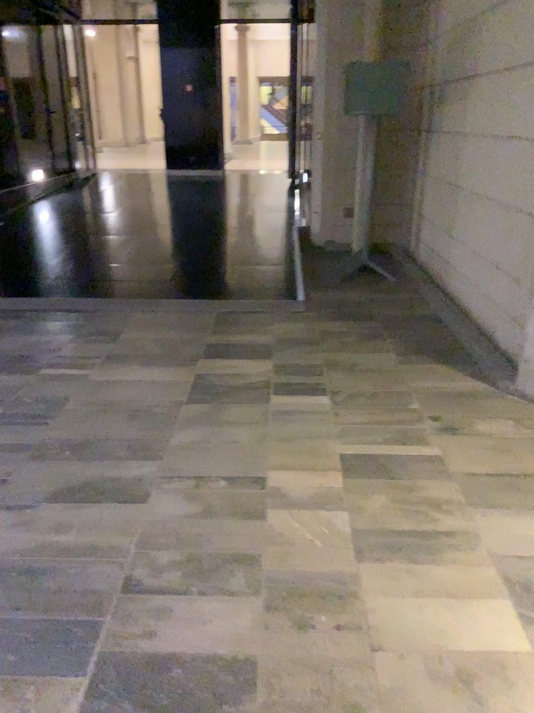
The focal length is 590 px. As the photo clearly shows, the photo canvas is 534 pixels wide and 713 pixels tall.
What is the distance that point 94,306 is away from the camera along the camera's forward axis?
471cm

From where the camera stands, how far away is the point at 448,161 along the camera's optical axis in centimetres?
475

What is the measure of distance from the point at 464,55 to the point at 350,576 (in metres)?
3.99

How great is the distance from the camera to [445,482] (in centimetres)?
238

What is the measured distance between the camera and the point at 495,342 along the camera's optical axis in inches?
149

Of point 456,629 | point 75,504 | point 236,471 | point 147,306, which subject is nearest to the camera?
point 456,629

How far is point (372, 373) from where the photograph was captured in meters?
3.39

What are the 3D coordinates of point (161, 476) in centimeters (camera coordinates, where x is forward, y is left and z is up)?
(243, 43, -52)

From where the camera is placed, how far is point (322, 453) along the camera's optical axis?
2592 mm

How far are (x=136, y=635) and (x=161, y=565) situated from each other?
279 millimetres

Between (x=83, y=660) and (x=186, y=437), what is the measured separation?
3.98ft

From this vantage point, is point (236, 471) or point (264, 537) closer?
point (264, 537)

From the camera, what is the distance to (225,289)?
4.95 m

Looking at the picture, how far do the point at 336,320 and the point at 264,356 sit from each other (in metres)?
0.89

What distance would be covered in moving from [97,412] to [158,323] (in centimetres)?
140

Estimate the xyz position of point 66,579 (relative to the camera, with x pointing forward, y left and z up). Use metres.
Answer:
(1.88, 0.63, -0.73)

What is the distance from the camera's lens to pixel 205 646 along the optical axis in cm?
165

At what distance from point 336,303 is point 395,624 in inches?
125

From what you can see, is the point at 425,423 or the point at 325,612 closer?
the point at 325,612

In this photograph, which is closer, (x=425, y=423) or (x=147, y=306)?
(x=425, y=423)

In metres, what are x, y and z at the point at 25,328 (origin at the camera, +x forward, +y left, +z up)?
(4.22, 1.72, 0.14)

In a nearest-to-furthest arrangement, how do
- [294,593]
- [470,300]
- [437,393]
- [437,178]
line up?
[294,593] → [437,393] → [470,300] → [437,178]

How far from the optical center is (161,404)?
304 centimetres
